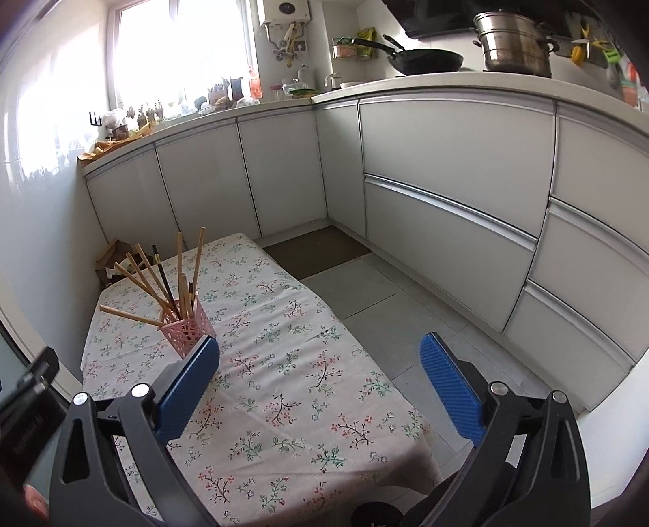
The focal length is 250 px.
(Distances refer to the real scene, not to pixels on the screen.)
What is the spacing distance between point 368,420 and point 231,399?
0.207 m

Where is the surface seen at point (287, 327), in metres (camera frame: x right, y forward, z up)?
(-0.061, 0.454, -0.110)

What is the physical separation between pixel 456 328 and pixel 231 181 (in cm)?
115.3

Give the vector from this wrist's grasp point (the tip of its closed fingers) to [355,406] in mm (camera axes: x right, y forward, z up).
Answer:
(48, 176, -153)

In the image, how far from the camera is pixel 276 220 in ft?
4.350

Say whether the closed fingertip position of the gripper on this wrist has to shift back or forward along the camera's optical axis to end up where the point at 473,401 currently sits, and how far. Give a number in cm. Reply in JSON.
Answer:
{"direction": "back", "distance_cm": 6.5}

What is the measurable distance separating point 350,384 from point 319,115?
3.967ft

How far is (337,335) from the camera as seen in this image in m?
0.423

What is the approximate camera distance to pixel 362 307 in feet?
3.042

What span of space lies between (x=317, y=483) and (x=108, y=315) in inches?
27.06

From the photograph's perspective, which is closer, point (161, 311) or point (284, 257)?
point (161, 311)

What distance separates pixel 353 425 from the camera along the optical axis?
0.924 ft

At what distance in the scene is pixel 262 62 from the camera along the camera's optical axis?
49.41 inches

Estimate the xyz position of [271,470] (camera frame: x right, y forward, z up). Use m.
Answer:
(-0.061, 0.235, -0.256)

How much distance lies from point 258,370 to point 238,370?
1.46 inches

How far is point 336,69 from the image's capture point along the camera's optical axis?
120.6 cm

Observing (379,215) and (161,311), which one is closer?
(161,311)

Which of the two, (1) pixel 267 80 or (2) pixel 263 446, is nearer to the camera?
(2) pixel 263 446

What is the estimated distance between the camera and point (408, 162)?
735 mm

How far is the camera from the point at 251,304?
0.529m

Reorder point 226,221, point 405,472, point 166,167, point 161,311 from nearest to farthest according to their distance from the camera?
1. point 405,472
2. point 161,311
3. point 166,167
4. point 226,221

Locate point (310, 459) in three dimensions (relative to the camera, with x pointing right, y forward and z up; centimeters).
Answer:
(-1.3, 24.7, -23.9)

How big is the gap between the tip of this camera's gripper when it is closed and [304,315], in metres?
0.348

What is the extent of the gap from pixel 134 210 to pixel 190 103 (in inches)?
36.01

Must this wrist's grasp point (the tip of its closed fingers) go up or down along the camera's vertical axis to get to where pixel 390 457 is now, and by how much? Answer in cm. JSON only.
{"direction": "down", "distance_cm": 19.6}

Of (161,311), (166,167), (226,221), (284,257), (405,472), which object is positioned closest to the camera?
(405,472)

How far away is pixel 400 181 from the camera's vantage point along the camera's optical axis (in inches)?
31.78
